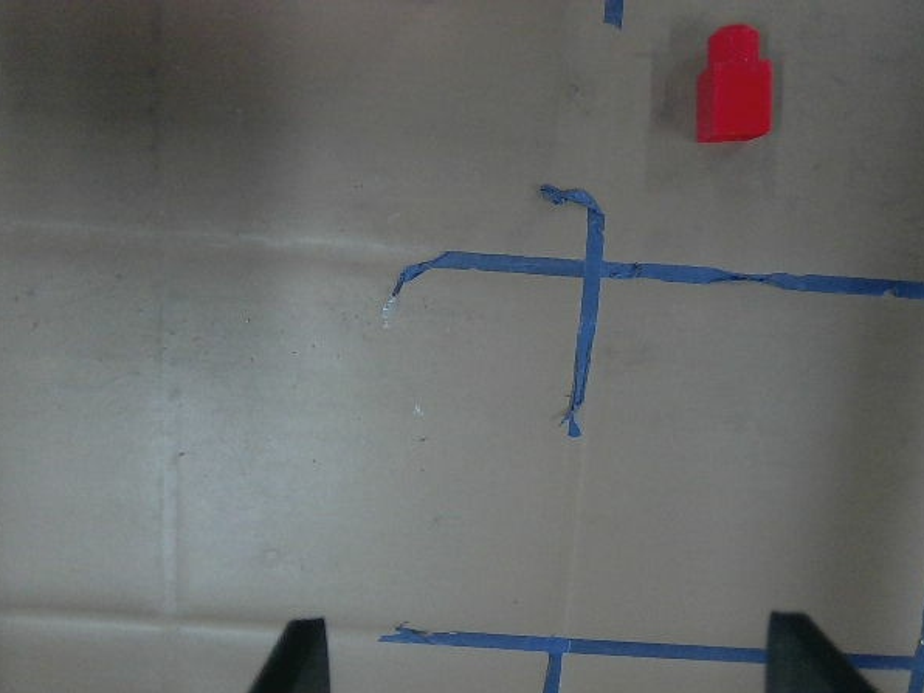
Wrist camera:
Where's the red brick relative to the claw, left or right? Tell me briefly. right
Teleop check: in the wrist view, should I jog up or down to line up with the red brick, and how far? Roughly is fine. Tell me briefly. 18 centimetres up in the tool frame.
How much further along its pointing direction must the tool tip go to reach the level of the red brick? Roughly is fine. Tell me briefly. Estimated 24 centimetres.
